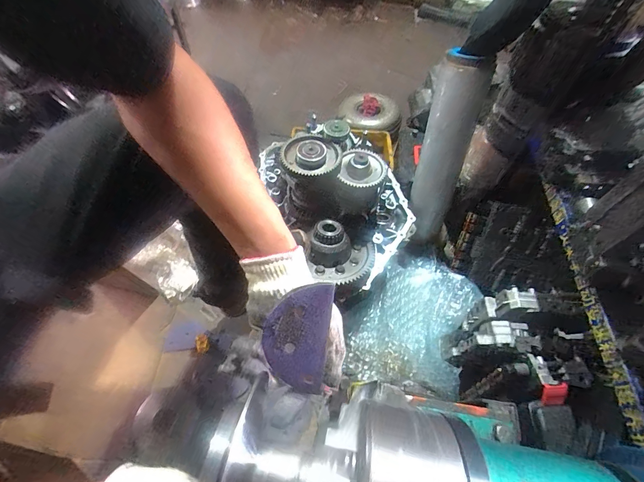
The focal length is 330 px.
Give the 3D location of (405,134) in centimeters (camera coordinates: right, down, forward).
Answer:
(30.0, -38.4, 116.6)

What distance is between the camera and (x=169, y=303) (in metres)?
0.858

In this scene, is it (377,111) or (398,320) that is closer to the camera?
(398,320)

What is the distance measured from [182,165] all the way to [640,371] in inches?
23.93

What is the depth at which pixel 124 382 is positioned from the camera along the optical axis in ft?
2.444

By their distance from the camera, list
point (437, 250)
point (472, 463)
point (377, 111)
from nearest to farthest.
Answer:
point (472, 463), point (437, 250), point (377, 111)

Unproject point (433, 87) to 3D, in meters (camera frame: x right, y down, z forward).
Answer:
(0.335, -0.462, 0.980)

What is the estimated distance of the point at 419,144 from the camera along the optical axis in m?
1.140

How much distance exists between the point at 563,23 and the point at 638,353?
46.5 centimetres

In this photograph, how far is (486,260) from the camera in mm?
870

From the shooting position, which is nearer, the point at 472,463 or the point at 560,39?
the point at 472,463

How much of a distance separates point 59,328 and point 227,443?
31.56 inches

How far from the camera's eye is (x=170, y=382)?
0.755m

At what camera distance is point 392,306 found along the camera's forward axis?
2.509 ft

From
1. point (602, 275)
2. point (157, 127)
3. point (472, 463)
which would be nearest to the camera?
point (472, 463)

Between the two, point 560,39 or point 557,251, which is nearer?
point 560,39

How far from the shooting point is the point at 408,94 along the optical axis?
1.177m

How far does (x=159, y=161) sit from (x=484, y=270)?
840 mm

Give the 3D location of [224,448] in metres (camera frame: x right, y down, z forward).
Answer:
(-0.069, 0.146, 0.228)

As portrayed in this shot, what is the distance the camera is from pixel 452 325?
2.556 feet

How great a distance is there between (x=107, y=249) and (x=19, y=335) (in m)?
0.121

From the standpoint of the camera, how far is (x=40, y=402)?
1.199ft

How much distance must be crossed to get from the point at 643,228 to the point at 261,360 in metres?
0.517
